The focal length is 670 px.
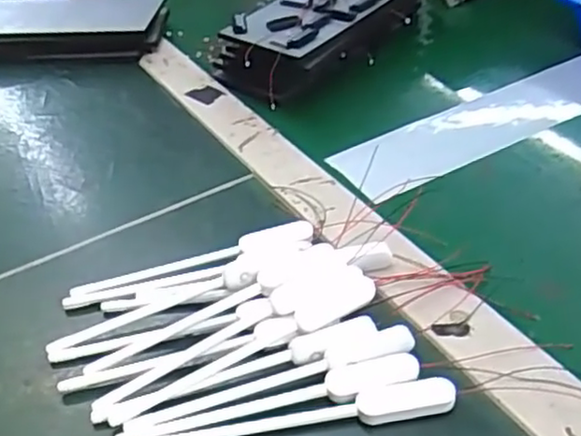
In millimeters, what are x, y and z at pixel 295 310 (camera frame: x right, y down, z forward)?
(2, 47, 346)

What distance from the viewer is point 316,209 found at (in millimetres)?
434

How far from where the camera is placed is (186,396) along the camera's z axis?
0.32 metres

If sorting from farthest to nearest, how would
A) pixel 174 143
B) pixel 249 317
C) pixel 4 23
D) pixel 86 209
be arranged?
1. pixel 4 23
2. pixel 174 143
3. pixel 86 209
4. pixel 249 317

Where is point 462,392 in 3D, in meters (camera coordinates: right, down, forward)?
(0.079, 0.081, 0.319)

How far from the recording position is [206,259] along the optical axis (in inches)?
15.25

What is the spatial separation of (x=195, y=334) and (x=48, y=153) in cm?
22.5

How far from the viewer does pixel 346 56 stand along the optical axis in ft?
1.85

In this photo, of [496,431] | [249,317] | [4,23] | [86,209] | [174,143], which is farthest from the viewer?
[4,23]

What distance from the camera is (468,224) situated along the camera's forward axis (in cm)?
41.5

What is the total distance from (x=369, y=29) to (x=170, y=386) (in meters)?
0.36

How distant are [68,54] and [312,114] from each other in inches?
9.15

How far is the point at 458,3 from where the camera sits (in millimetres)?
675

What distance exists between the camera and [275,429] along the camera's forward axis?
31.3 cm

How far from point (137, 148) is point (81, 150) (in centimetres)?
4.3

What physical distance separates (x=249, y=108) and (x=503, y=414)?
305mm

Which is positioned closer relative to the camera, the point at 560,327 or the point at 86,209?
the point at 560,327

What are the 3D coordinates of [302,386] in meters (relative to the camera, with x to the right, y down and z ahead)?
(0.005, 0.081, 0.323)

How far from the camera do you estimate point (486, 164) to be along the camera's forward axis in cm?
46.1

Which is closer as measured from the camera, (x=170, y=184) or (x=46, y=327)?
(x=46, y=327)

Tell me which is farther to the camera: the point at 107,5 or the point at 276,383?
the point at 107,5

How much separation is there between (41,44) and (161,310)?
349 mm

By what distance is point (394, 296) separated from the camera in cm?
36.2
